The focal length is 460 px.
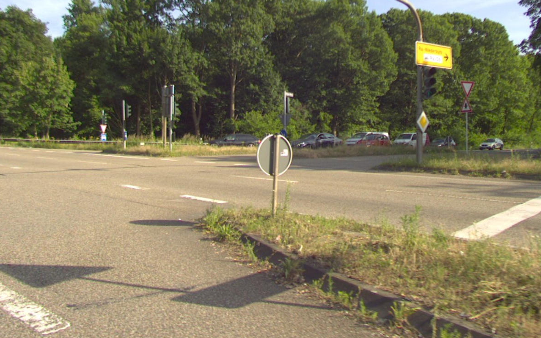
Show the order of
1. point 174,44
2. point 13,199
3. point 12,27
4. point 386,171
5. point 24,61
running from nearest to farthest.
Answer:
point 13,199 < point 386,171 < point 174,44 < point 12,27 < point 24,61

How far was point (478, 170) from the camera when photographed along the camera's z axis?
14.3 metres

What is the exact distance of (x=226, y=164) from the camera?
2024 cm

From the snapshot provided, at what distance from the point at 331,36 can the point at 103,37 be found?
113 ft

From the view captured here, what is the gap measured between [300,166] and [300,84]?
1892 inches

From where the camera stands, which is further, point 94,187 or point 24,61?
point 24,61

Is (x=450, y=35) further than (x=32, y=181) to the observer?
Yes

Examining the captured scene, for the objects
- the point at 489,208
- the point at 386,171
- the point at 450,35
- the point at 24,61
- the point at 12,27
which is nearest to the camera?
the point at 489,208

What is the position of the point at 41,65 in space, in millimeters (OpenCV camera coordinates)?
(-25870, -11449, 51370)

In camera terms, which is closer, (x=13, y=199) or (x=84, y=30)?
(x=13, y=199)

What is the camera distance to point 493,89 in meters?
77.1

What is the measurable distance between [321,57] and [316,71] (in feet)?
11.5

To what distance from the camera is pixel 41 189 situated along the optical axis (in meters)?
11.9

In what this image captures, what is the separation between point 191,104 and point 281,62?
49.4 ft

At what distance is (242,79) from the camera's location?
65855mm

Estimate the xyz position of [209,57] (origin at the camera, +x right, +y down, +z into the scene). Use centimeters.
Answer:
(-776, -1380, 5744)

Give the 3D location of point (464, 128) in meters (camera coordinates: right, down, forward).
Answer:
(29.45, -5.91, 68.64)

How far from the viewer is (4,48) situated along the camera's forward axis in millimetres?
55533

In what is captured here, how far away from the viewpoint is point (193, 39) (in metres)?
61.9

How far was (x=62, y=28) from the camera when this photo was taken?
238ft

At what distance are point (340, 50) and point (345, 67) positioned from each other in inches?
340

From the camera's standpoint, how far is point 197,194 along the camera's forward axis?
35.4 ft

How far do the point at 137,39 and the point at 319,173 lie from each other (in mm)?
44338
